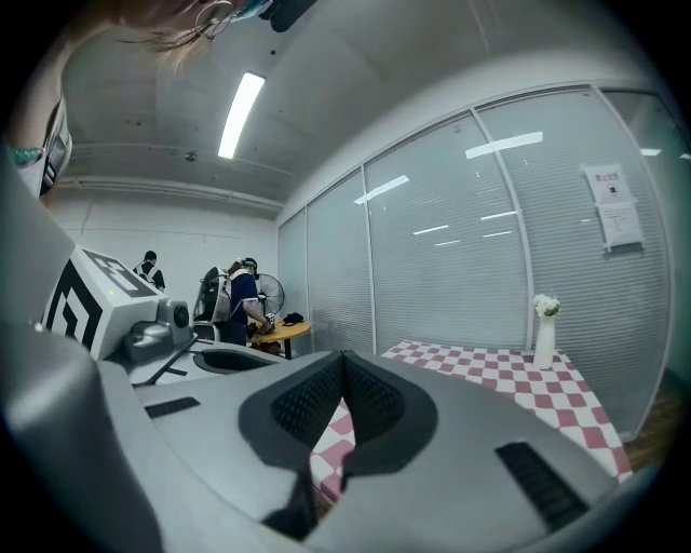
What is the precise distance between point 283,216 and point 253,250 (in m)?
0.846

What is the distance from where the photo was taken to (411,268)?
112.5cm

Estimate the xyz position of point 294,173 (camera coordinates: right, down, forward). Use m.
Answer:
(-0.961, -1.784, 2.631)

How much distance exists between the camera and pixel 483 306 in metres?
0.775

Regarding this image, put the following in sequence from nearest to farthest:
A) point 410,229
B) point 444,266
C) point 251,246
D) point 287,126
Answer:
point 444,266 < point 410,229 < point 287,126 < point 251,246

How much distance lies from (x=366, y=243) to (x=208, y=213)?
296.0cm

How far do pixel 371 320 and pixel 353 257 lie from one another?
1.971 ft

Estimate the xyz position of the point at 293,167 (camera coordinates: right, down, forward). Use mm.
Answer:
(-1014, -1948, 2688)

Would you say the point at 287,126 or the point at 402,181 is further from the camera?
the point at 287,126

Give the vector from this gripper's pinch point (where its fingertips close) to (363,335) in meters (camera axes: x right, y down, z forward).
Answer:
(0.155, 0.530, 1.313)

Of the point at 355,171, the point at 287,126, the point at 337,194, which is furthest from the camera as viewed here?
the point at 287,126

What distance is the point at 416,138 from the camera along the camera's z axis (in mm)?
1069

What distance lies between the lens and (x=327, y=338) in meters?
1.805

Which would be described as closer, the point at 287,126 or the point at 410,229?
the point at 410,229

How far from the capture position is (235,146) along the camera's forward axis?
4.693 feet

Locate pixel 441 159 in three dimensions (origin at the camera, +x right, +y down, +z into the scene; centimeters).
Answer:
(67.8, -80.9, 94.3)

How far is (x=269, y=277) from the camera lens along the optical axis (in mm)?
2755

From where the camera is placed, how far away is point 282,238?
285.9 centimetres

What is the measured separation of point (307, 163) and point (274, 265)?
189.4 cm

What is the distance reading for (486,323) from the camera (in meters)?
0.750

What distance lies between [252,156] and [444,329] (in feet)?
12.453

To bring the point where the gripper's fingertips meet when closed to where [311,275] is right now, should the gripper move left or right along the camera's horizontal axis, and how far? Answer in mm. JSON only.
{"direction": "left", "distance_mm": 453}

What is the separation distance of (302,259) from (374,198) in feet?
4.341

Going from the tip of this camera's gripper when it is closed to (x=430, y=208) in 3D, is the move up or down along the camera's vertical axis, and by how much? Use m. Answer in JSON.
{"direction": "up", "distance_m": 0.489}

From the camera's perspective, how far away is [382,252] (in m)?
1.311

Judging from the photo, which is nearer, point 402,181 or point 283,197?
point 402,181

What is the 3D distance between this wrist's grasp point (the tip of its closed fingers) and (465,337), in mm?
1088
